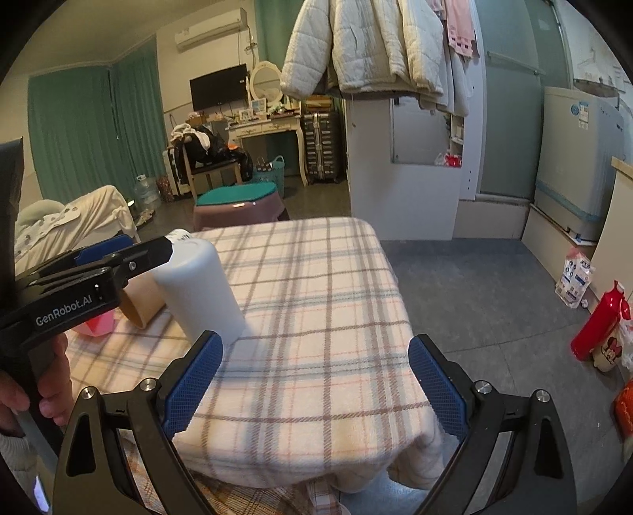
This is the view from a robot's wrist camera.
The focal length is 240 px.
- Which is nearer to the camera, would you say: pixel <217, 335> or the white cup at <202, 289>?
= pixel <217, 335>
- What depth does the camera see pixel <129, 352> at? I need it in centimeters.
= 22.2
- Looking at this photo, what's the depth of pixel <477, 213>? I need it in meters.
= 1.185
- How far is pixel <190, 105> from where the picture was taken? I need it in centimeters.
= 216.5
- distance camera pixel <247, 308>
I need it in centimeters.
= 27.6
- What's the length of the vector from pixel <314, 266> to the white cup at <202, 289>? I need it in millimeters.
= 168
